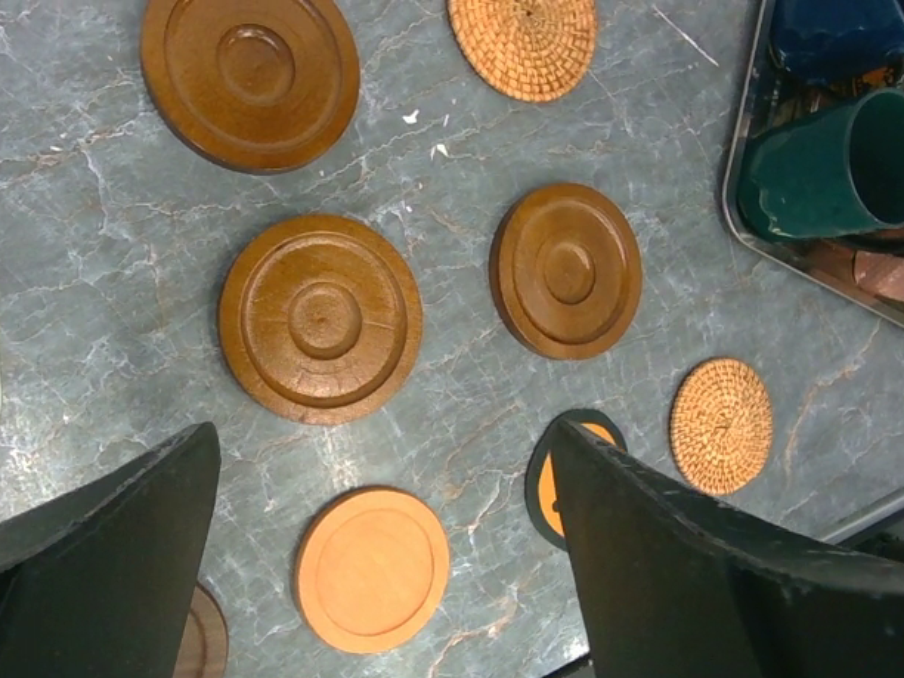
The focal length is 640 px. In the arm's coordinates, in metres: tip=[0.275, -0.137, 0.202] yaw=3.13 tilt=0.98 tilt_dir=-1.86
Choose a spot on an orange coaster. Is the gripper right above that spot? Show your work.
Orange coaster: pixel (372, 570)
Going straight down, the gripper lands at: (245, 407)
Offset right in the picture ≈ 0.069 m
Offset up in the picture ≈ -0.090 m
Picture right, in the arm's axes = (cos(yaw), sin(yaw)) = (cos(3.13), sin(3.13)) = (-1.000, 0.012)
Picture up, in the arm's axes = (-sin(yaw), cos(yaw)) = (-0.012, -1.000)
Move = offset right * picture right + offset up * picture up = 0.069 * (-1.000, 0.012) + (-0.090) * (-0.012, -1.000) = (-0.068, 0.091) m
Goal = tip + move = (0.275, -0.137) + (-0.068, 0.091) = (0.207, -0.046) m
Distance to move = sqrt((-0.068)^2 + 0.091^2) = 0.114 m
Lined up (within 0.02 m)? 0.114 >= 0.02, so no
